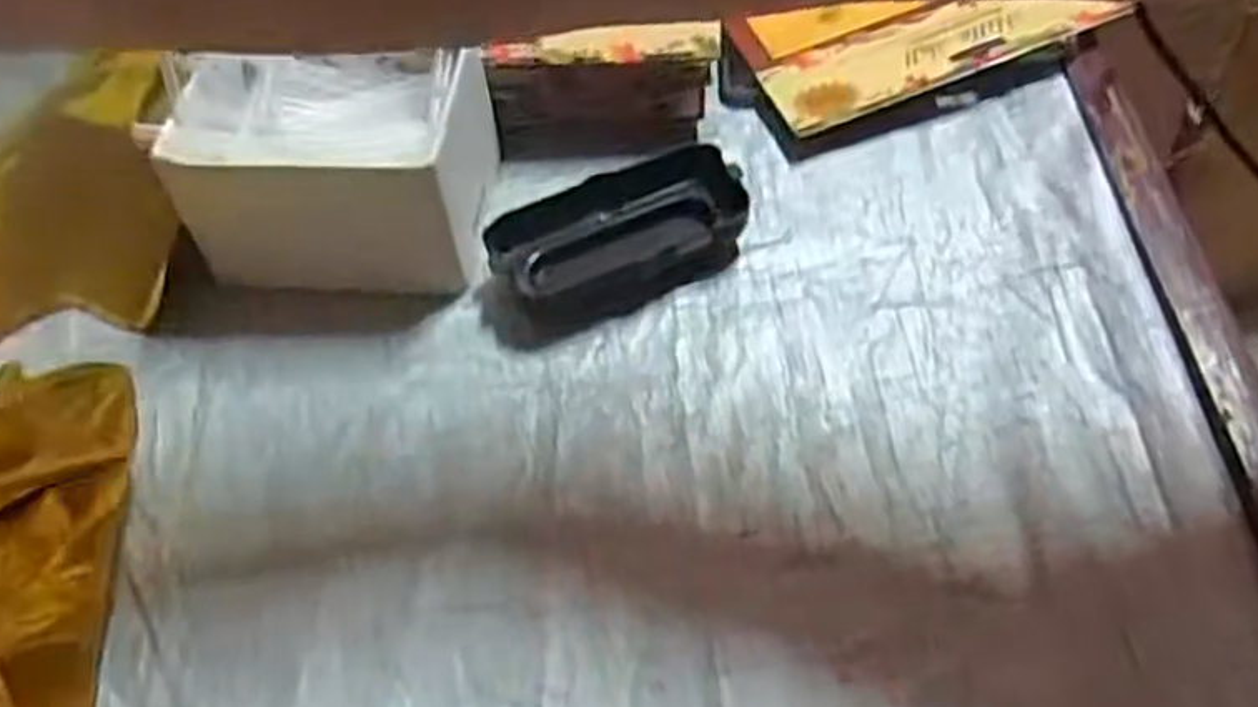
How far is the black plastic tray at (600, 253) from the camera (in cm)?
46.3
